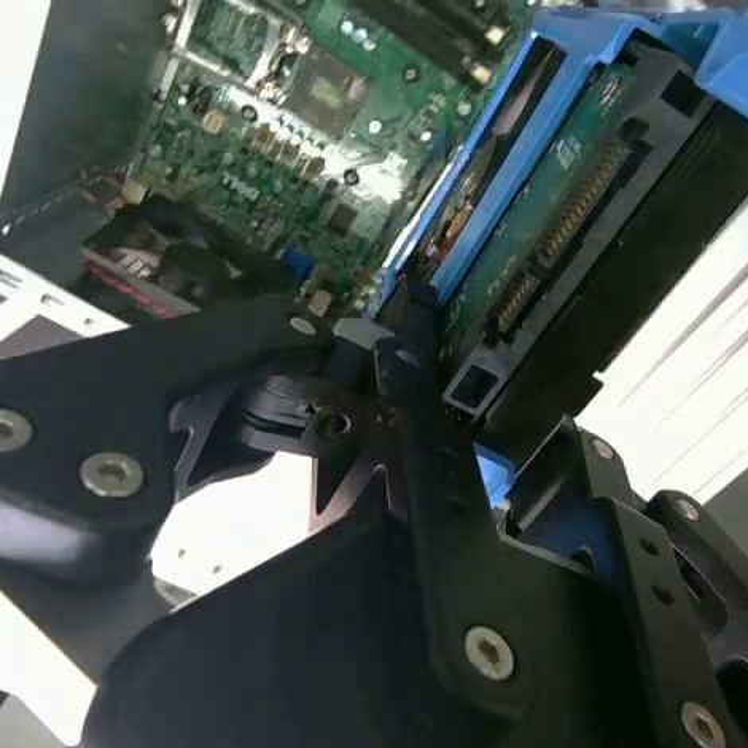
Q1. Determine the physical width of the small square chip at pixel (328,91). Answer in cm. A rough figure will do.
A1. 4

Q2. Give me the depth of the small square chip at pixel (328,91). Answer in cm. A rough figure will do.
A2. 39

